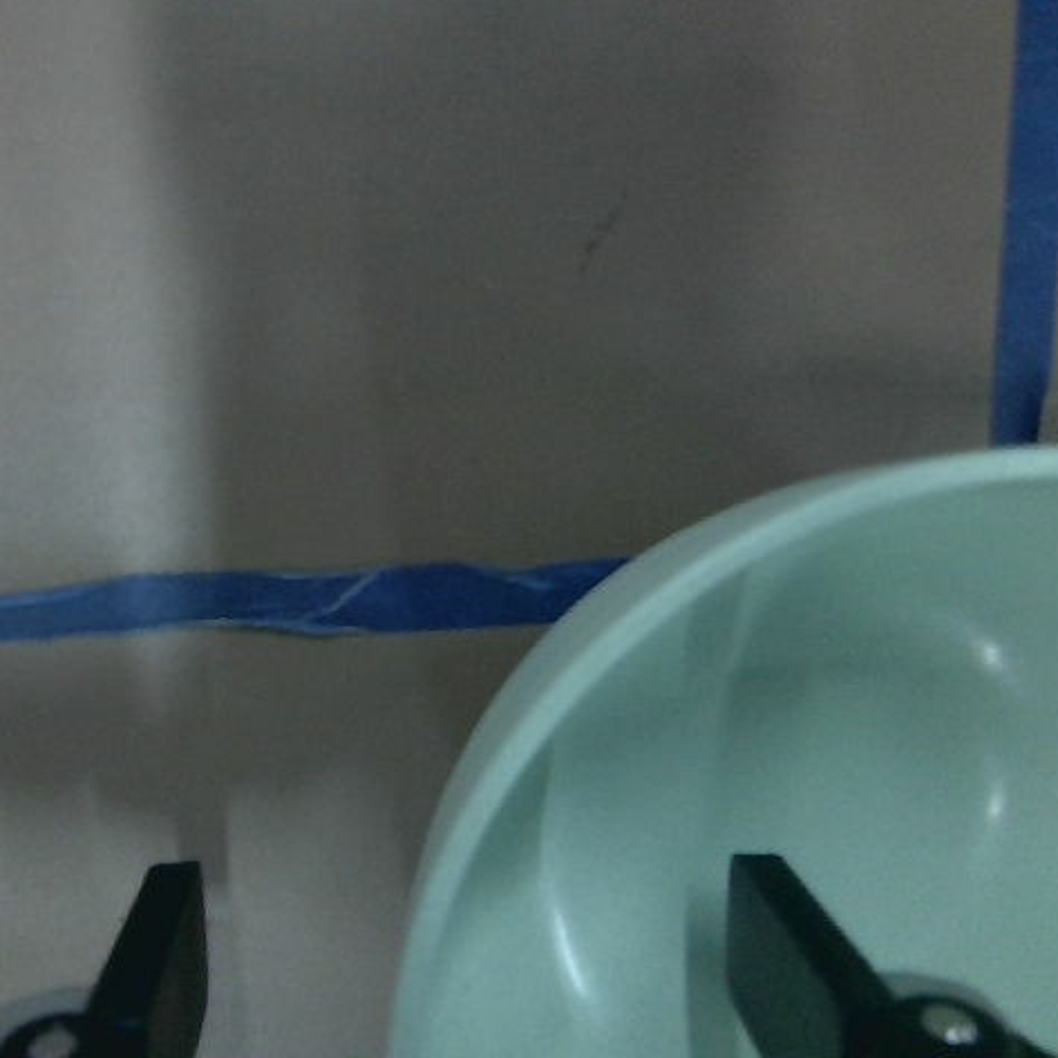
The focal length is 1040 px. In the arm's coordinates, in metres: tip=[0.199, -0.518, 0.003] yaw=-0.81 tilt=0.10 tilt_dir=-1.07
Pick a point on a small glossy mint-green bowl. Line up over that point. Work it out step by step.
Small glossy mint-green bowl: at (835, 678)
Spot straight below the gripper: (462, 897)
Gap right in the image ~ 0.059 m
Gap up in the image ~ 0.033 m
Image right, in the arm's axes = (cos(yaw), sin(yaw)) = (cos(-0.81), sin(-0.81)) = (0.689, -0.724)
Image up, in the arm's axes = (-sin(yaw), cos(yaw)) = (0.724, 0.689)
Move = gap right * image right + gap up * image up = 0.059 * (0.689, -0.724) + 0.033 * (0.724, 0.689) = (0.065, -0.020) m
Goal = tip + move = (0.199, -0.518) + (0.065, -0.020) = (0.264, -0.538) m
Distance to move = sqrt(0.065**2 + (-0.020)**2) = 0.068 m
Lined up before the move (within 0.02 m)? 0.068 >= 0.02, so no
